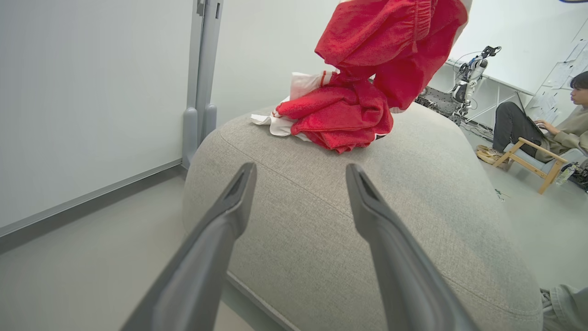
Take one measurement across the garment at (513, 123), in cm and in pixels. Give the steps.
Physical size ~ 31.8 cm
Endpoints: (509, 101), (517, 141)
Apparent size = sqrt((517 - 509)**2 + (141 - 101)**2) = 41 px
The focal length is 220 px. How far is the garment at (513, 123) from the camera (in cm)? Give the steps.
Depth = focal length * physical size / apparent size = 220 * 31.8 / 41 = 170.6 cm
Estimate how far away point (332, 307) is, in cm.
28.5
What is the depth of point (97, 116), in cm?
41.4
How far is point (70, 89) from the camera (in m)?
0.358
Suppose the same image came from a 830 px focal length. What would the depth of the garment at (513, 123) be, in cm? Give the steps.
Depth = focal length * physical size / apparent size = 830 * 31.8 / 41 = 643.8 cm
